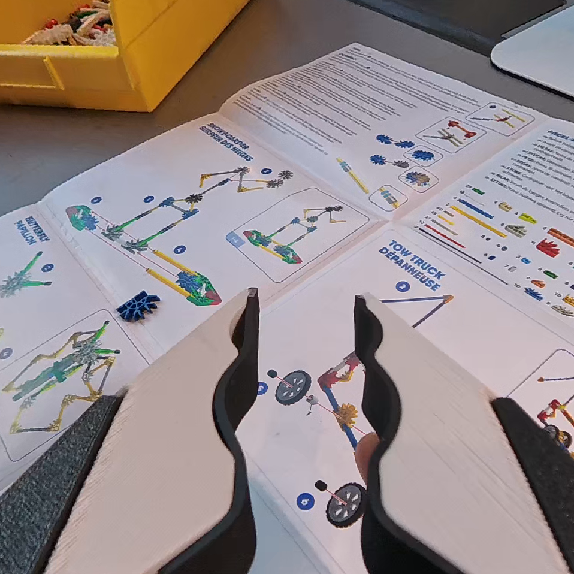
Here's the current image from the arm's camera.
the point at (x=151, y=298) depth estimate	263 millimeters
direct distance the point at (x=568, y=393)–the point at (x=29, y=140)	409 millimeters
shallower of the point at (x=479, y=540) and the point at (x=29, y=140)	The point at (x=479, y=540)
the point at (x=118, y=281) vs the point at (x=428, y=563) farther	The point at (x=118, y=281)
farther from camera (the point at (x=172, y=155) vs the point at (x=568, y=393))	The point at (x=172, y=155)
